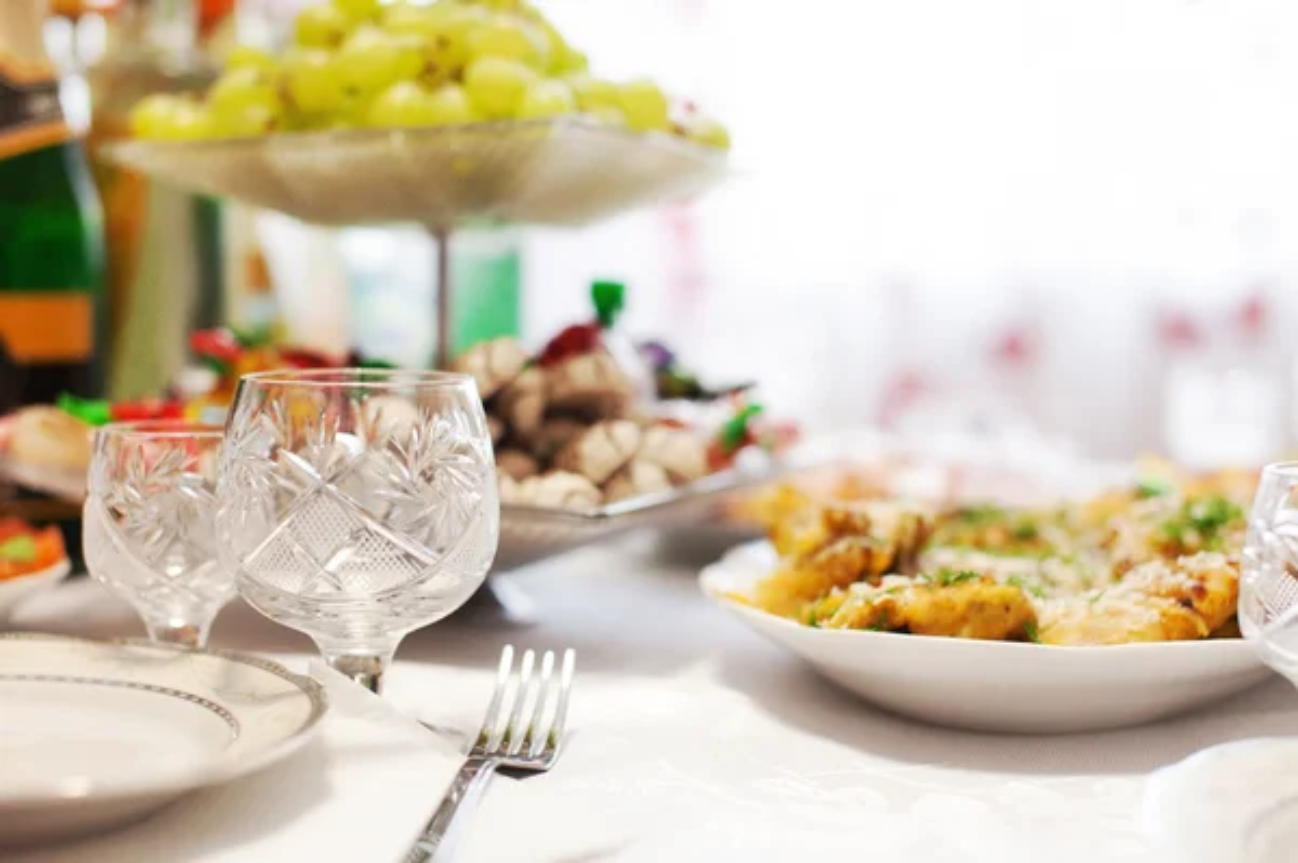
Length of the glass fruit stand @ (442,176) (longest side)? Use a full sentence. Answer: The real-world length of the glass fruit stand @ (442,176) comes to approximately 283 millimetres.
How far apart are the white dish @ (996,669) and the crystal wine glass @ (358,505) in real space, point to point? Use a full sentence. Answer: As the crow flies, the white dish @ (996,669) to the crystal wine glass @ (358,505) is 228 millimetres.
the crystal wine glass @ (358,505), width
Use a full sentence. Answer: The crystal wine glass @ (358,505) measures 94 millimetres across.
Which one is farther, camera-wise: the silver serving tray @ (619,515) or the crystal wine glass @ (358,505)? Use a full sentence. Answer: From the camera's viewpoint, the farther of the silver serving tray @ (619,515) and the crystal wine glass @ (358,505) is the silver serving tray.
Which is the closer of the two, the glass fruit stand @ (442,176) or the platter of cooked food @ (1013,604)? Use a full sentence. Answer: Between the glass fruit stand @ (442,176) and the platter of cooked food @ (1013,604), the one that comes first in depth is the platter of cooked food.
